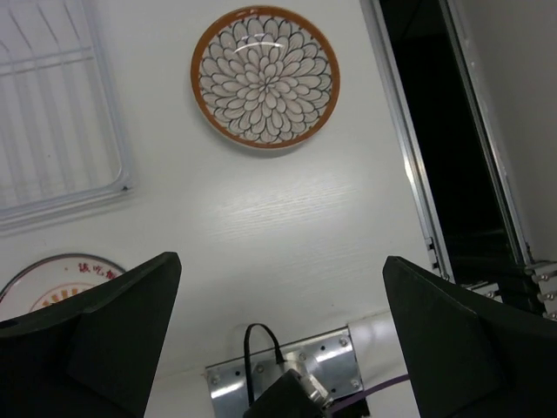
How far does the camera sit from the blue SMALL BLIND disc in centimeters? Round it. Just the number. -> Not in view.
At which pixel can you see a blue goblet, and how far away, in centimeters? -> Not in the image.
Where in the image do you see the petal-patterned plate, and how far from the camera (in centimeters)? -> (265,77), 50cm
